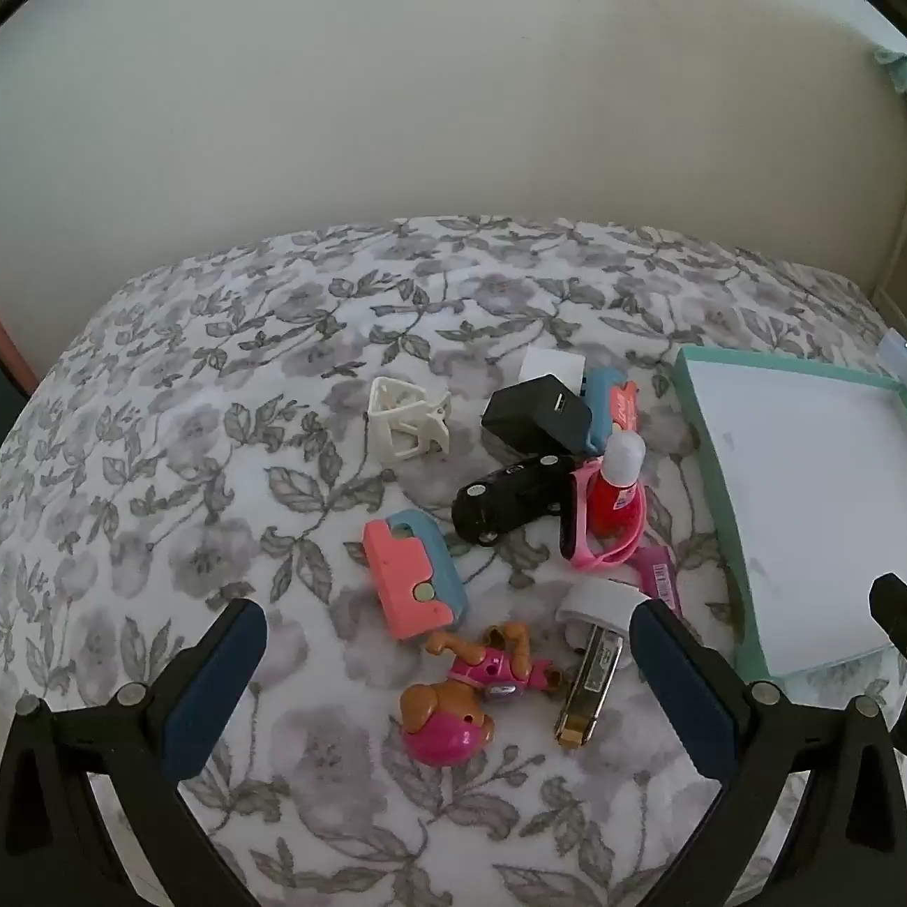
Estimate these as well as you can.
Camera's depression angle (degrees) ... 54°
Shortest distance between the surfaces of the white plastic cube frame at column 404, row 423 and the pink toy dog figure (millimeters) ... 109 mm
